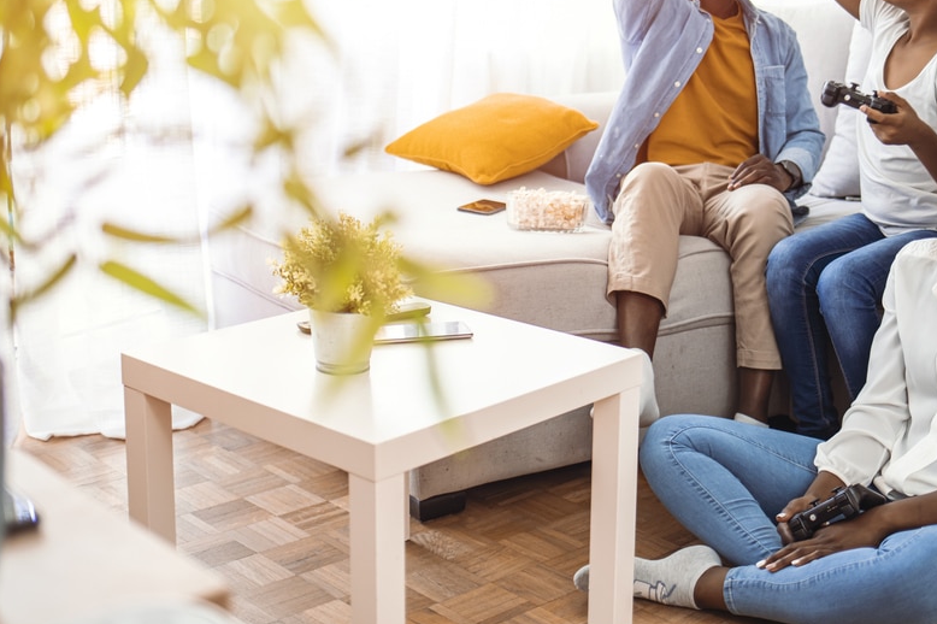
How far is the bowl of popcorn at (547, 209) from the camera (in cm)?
246.3
